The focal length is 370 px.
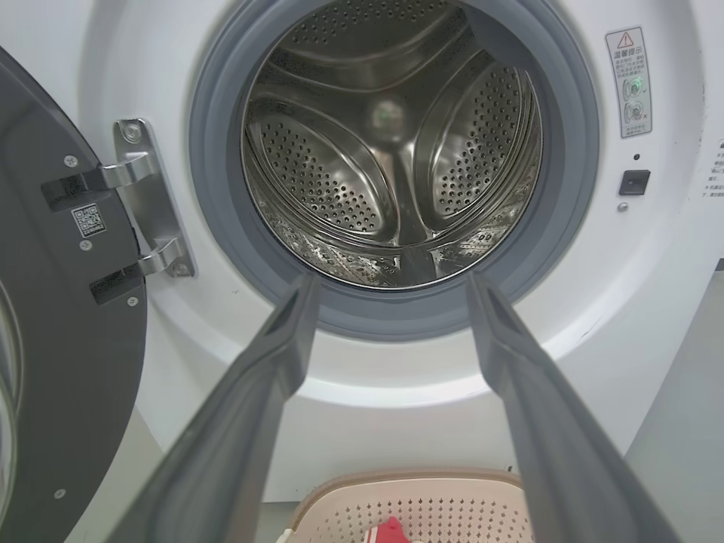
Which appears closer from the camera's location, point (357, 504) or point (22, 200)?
point (22, 200)

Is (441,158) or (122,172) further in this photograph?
(441,158)

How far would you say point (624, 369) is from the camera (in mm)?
385

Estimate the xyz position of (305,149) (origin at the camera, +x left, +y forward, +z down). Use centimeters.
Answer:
(10.6, 69.7, -22.7)

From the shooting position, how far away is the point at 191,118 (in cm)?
29.8

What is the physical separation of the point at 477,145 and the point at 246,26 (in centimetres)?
50.7

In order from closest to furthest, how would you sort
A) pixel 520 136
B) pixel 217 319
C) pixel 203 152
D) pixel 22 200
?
1. pixel 22 200
2. pixel 203 152
3. pixel 217 319
4. pixel 520 136

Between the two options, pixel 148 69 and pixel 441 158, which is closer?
pixel 148 69

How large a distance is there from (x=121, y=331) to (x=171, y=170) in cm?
13.6

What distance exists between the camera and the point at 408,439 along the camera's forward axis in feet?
1.506

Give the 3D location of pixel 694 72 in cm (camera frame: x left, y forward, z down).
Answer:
(-24.1, 23.4, -14.6)

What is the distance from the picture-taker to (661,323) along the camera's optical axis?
34.9 cm

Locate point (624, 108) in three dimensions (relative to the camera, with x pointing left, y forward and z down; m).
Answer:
(-0.207, 0.265, -0.129)

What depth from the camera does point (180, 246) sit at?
353 mm

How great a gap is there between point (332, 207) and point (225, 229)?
42.1 centimetres

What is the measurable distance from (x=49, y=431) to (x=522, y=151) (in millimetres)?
712

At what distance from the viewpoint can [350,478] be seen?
448 mm

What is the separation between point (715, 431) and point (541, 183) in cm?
62.1

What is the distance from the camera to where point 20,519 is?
0.275 meters

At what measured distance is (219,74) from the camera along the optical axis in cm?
27.9

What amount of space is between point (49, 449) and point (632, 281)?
0.502 m

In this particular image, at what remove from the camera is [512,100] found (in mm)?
627

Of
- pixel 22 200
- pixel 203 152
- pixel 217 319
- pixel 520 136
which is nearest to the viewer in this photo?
pixel 22 200
